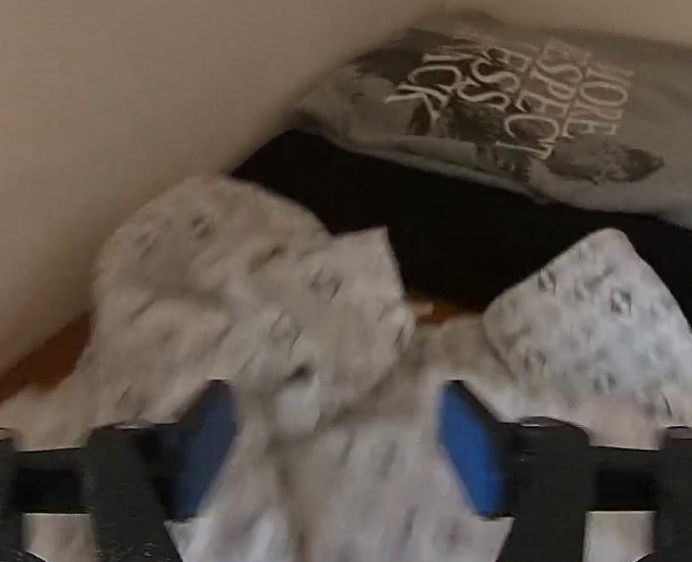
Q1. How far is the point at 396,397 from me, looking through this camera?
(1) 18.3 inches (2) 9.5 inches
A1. 2

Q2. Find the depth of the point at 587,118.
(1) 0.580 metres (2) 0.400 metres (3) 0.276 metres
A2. 2

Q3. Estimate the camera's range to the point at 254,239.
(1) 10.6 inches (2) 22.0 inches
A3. 1

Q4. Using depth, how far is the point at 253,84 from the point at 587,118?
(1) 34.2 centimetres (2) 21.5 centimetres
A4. 2

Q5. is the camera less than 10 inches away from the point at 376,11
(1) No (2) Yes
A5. 1

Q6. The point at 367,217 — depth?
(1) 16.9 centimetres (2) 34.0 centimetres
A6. 2

